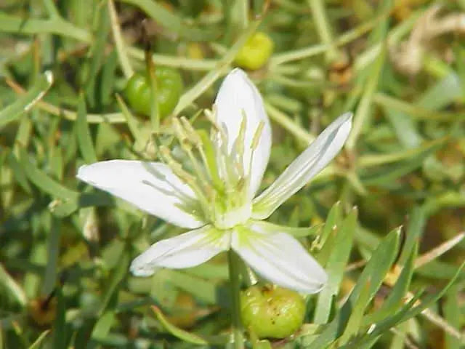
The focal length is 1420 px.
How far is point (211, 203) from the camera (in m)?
0.163
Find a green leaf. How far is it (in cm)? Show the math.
Position in the image: (336, 266)
Opposite edges: (320, 323), (353, 209)
Span in the image = √((353 - 320)² + (323 - 209)²) = 119 px
Real span ≈ 1.4 cm
Distance = focal length · real span / span in the image = 1420 · 1.4 / 119 = 16.7 cm
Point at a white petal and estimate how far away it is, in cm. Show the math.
Position in the image: (146, 189)
Opposite edges: (82, 166), (204, 222)
Span in the image = √((204 - 82)² + (222 - 166)²) = 134 px
Real span ≈ 1.5 cm
Distance = focal length · real span / span in the image = 1420 · 1.5 / 134 = 15.9 cm
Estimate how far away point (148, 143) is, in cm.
17.2
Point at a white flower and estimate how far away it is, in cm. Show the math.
Position in the image: (225, 191)
Opposite edges: (77, 176), (323, 167)
Span in the image = √((323 - 77)² + (176 - 167)²) = 246 px
Real span ≈ 2.8 cm
Distance = focal length · real span / span in the image = 1420 · 2.8 / 246 = 16.2 cm
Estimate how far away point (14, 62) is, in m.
0.212
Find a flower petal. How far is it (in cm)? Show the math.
Position in the image: (254, 113)
Opposite edges: (231, 71), (257, 189)
Span in the image = √((257 - 231)² + (189 - 71)²) = 121 px
Real span ≈ 1.4 cm
Distance = focal length · real span / span in the image = 1420 · 1.4 / 121 = 16.4 cm
